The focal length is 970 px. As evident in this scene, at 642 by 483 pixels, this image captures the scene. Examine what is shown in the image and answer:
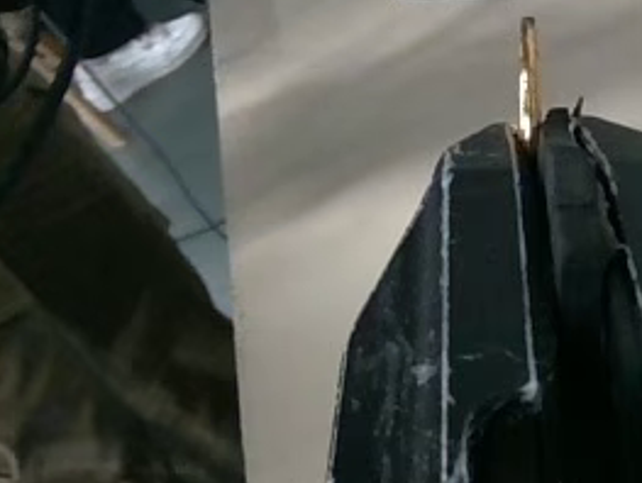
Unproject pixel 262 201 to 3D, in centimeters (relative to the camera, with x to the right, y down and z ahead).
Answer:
(-2.0, -1.5, 33.8)

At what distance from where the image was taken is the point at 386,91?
1.126 ft

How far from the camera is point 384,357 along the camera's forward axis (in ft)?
0.221

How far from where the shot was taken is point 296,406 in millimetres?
277

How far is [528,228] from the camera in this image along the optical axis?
74 millimetres

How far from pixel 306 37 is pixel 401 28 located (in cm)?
4.4

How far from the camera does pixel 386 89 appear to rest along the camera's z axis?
0.343 meters

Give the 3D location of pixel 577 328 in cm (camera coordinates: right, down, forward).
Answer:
(1.9, 0.6, 7.0)

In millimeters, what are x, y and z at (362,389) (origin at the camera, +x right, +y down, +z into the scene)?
(3, 10, 66)

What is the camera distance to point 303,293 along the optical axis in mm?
302

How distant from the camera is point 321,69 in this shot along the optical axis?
0.369m

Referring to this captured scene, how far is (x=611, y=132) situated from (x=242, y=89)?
0.310 metres

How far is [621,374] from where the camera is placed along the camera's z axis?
0.212 ft

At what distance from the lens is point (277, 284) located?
310mm
